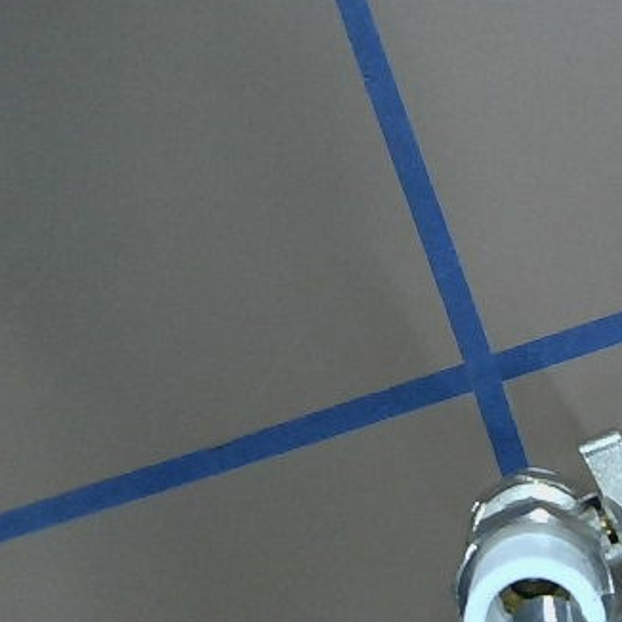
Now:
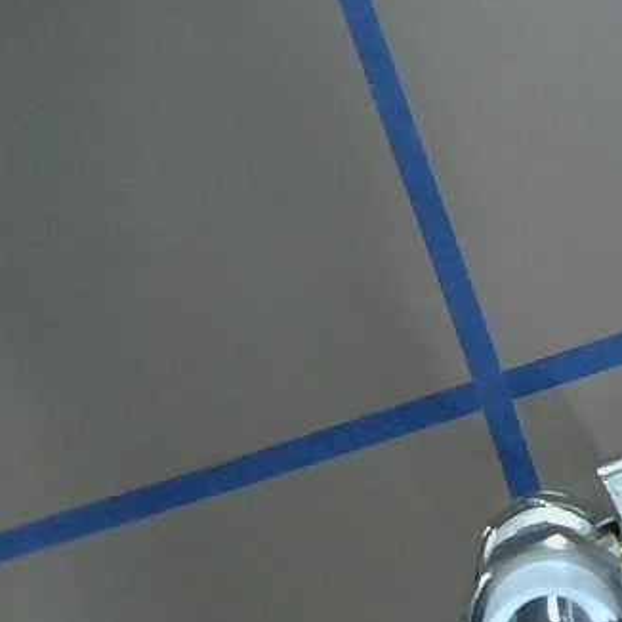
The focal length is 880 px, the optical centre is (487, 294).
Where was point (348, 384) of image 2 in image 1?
[344, 367]
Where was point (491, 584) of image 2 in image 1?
[477, 555]
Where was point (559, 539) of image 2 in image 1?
[543, 513]
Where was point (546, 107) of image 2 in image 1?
[534, 100]
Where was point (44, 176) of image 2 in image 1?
[50, 167]
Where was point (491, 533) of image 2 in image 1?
[479, 508]
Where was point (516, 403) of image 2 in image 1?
[505, 385]
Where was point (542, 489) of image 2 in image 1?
[530, 466]
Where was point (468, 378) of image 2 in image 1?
[459, 361]
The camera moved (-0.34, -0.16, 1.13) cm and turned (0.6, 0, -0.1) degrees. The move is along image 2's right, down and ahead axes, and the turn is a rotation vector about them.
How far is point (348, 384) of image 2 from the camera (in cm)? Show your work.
Match in image 1: (344, 367)
Lens distortion: small
With the camera's turn undone = (344, 367) rotated by (-0.6, 0, 0.1) degrees = (344, 376)
Shift in y = 376 - 384 = -8 px, too small to triangulate
Depth by eye ~ 28.9 cm
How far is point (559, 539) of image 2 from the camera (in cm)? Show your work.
Match in image 1: (543, 513)
Lens distortion: small
With the camera's turn undone = (543, 513) rotated by (-0.6, 0, 0.1) degrees = (543, 523)
Shift in x = 543 - 559 = -16 px
Pixels from centre = 543 - 487 = 56 px
Depth = (focal length * move right - pixels from centre * move ahead) / shift = (880 * (-0.34) - 56 * 1.13) / (-16) = (-299.2 - 63.28) / (-16) = -362.48 / (-16) = 22.7 cm
